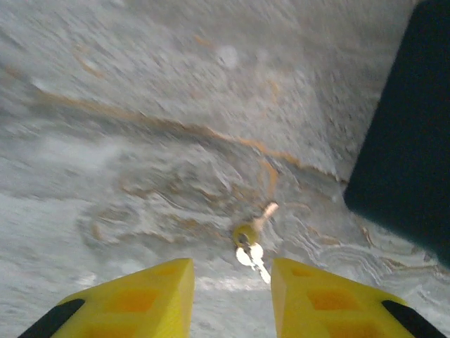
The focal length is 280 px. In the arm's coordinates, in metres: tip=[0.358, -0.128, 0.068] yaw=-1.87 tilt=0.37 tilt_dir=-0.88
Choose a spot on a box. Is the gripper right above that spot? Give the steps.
Box: pixel (404, 141)
Where the gripper would land: (211, 223)
Error right in the image ≈ 0.088 m
Error up in the image ≈ 0.042 m
Image right, in the arm's axes = (cos(yaw), sin(yaw)) = (cos(-1.87), sin(-1.87)) = (-0.295, -0.956)
Image up, in the arm's axes = (-sin(yaw), cos(yaw)) = (0.956, -0.295)
Move = error right * image right + error up * image up = 0.088 * (-0.295, -0.956) + 0.042 * (0.956, -0.295) = (0.014, -0.097) m
Goal = tip + move = (0.358, -0.128) + (0.014, -0.097) = (0.372, -0.225) m
Distance to move = sqrt(0.014^2 + (-0.097)^2) = 0.098 m
Lined up (within 0.02 m)? 0.098 >= 0.02, so no
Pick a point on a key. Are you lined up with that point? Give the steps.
Key: pixel (254, 251)
Where the gripper would land: (211, 223)
Error right in the image ≈ 0.023 m
Error up in the image ≈ -0.018 m
Image right, in the arm's axes = (cos(yaw), sin(yaw)) = (cos(-1.87), sin(-1.87)) = (-0.295, -0.956)
Image up, in the arm's axes = (-sin(yaw), cos(yaw)) = (0.956, -0.295)
Move = error right * image right + error up * image up = 0.023 * (-0.295, -0.956) + (-0.018) * (0.956, -0.295) = (-0.024, -0.017) m
Goal = tip + move = (0.358, -0.128) + (-0.024, -0.017) = (0.334, -0.145) m
Distance to move = sqrt((-0.024)^2 + (-0.017)^2) = 0.029 m
Lined up (within 0.02 m)? 0.029 >= 0.02, so no
